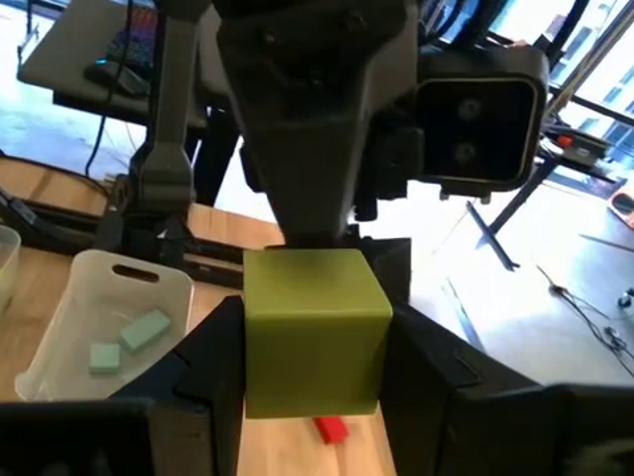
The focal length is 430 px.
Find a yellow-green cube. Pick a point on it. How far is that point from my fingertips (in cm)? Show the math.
Where the fingertips would meet: at (306, 311), depth ~ 10.9 cm
Yellow-green cube: at (316, 302), depth ~ 8.3 cm
Ahead = object depth - fingertip depth = 8.3 - 10.9 = -2.6 cm
Right of the fingertips ~ 0.0 cm
Down from the fingertips ~ -0.6 cm
Straight-line distance = sqrt(ahead**2 + right**2 + down**2) = sqrt((-2.6)**2 + 0.0**2 + (-0.6)**2) = 2.7 cm
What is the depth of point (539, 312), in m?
2.612
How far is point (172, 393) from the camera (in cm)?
6.1
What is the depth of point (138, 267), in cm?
52.1
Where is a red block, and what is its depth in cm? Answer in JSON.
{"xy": [333, 431], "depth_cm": 51.1}
